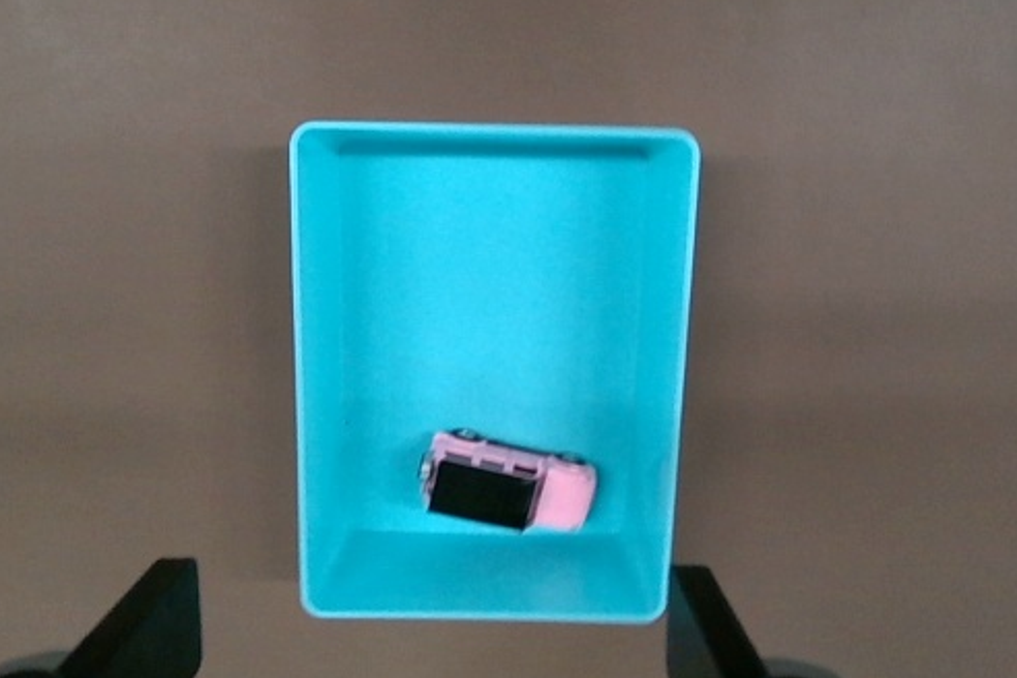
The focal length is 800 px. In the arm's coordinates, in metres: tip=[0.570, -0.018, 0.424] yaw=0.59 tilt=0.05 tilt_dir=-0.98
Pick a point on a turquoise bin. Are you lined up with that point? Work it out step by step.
Turquoise bin: pixel (495, 271)
Going straight down, the gripper lands at: (472, 279)
Gap right in the picture ~ 0.017 m
Gap up in the picture ~ 0.006 m
Picture right, in the arm's axes = (cos(yaw), sin(yaw)) = (cos(0.59), sin(0.59)) = (0.831, 0.556)
Picture up, in the arm's axes = (-sin(yaw), cos(yaw)) = (-0.556, 0.831)
Move = gap right * picture right + gap up * picture up = 0.017 * (0.831, 0.556) + 0.006 * (-0.556, 0.831) = (0.011, 0.014) m
Target = tip + move = (0.570, -0.018) + (0.011, 0.014) = (0.581, -0.004) m
Length of the move = sqrt(0.011**2 + 0.014**2) = 0.018 m
Lined up (within 0.02 m)? 0.018 < 0.02, so yes
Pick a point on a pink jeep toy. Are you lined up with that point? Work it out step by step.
Pink jeep toy: pixel (476, 478)
Going straight down, the gripper lands at: (472, 279)
Gap right in the picture ~ 0.002 m
Gap up in the picture ~ -0.134 m
Picture right, in the arm's axes = (cos(yaw), sin(yaw)) = (cos(0.59), sin(0.59)) = (0.831, 0.556)
Picture up, in the arm's axes = (-sin(yaw), cos(yaw)) = (-0.556, 0.831)
Move = gap right * picture right + gap up * picture up = 0.002 * (0.831, 0.556) + (-0.134) * (-0.556, 0.831) = (0.076, -0.110) m
Target = tip + move = (0.570, -0.018) + (0.076, -0.110) = (0.646, -0.128) m
Length of the move = sqrt(0.076**2 + (-0.110)**2) = 0.134 m
Lined up (within 0.02 m)? 0.134 >= 0.02, so no
